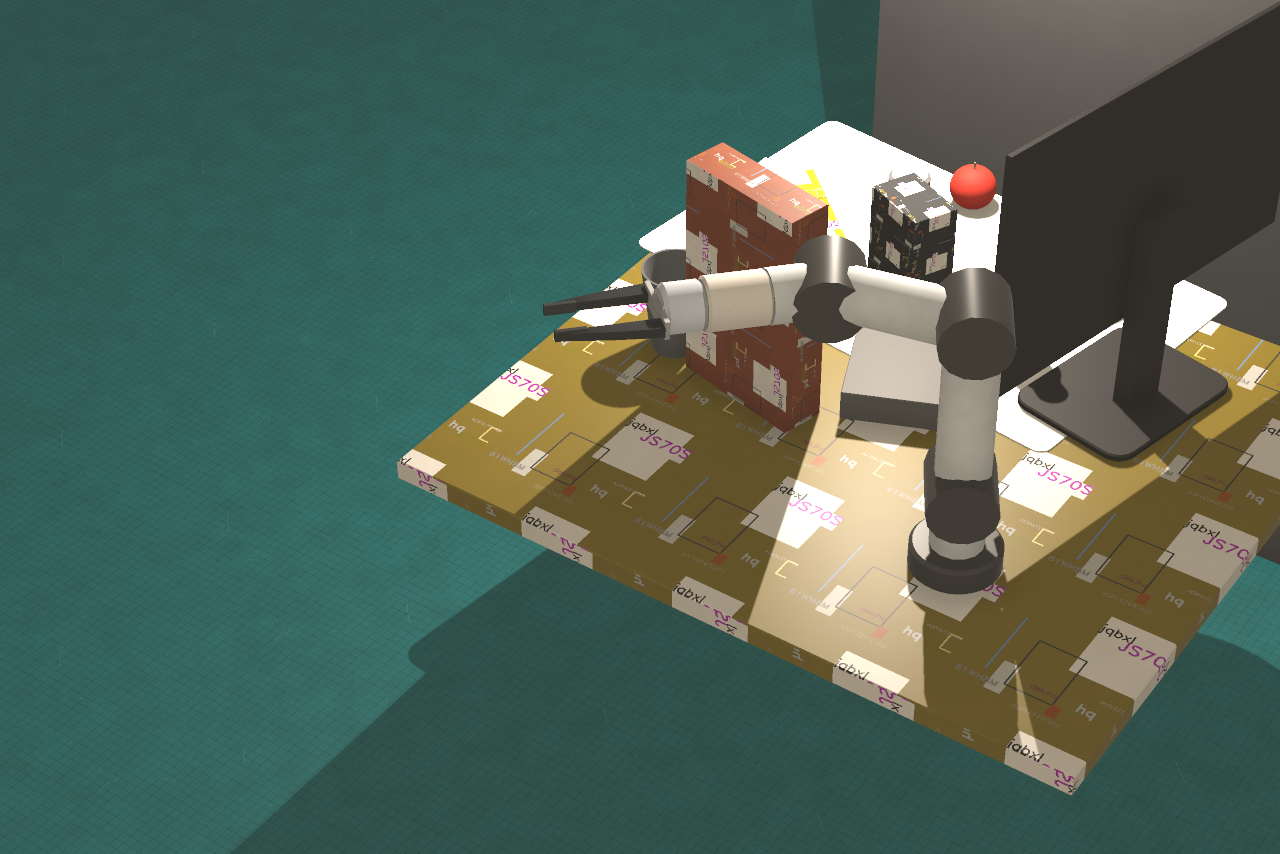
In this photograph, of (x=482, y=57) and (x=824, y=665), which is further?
(x=482, y=57)

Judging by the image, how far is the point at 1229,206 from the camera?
118.02 inches

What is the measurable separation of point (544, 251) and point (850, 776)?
1.315 metres

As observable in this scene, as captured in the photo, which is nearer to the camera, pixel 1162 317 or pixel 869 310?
pixel 869 310

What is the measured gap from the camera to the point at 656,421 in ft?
9.897

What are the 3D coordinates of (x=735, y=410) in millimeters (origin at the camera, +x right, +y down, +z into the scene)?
(115, -20, 3031)

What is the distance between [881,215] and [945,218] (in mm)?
87

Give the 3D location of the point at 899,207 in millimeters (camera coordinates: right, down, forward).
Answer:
(317, -268, 3086)

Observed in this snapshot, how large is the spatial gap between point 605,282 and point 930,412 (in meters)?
1.397

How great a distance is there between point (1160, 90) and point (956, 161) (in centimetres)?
93.0

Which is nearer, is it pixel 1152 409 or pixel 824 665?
pixel 824 665

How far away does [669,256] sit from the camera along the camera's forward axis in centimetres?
309.8

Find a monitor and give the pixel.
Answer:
(1136,236)

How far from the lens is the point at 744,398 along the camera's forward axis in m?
3.030

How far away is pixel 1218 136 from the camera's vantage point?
9.512 ft

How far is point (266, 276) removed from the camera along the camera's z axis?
4321 mm

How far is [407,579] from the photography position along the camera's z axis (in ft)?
12.210

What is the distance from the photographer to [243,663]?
3.588 metres
